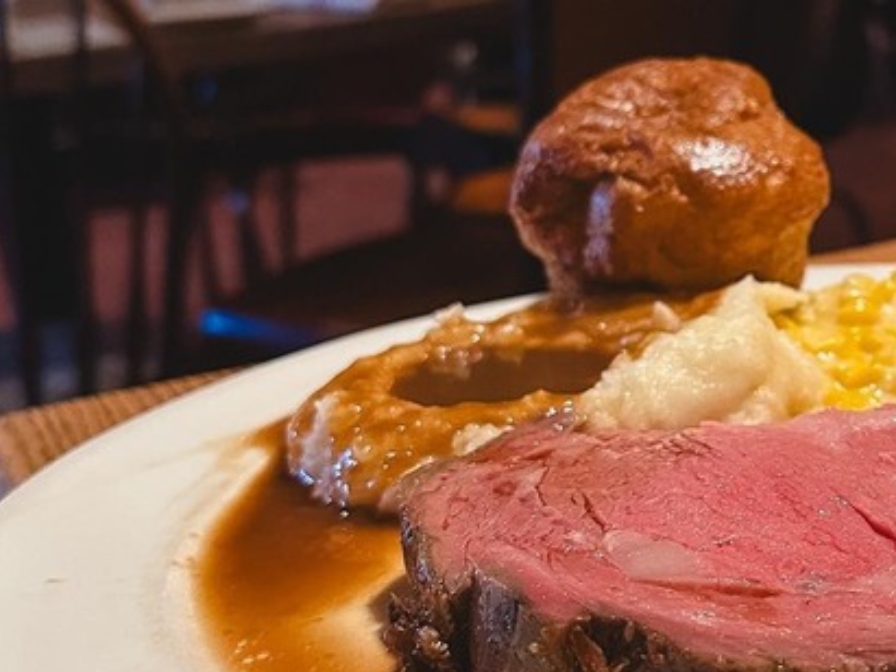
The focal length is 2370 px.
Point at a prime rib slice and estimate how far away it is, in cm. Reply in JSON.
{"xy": [860, 588], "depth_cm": 36.5}
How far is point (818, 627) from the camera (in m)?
0.35
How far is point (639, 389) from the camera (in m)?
0.47
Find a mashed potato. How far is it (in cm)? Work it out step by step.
Position in the image: (713, 369)
Edge pixels: (578, 409), (796, 345)
Size in the image = √((796 - 578)² + (409 - 345)²) = 227 px
True size ≈ 4.5 cm
Depth = focal length × true size / size in the image = 2370 × 4.5 / 227 = 47.0 cm
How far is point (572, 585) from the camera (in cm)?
36.8
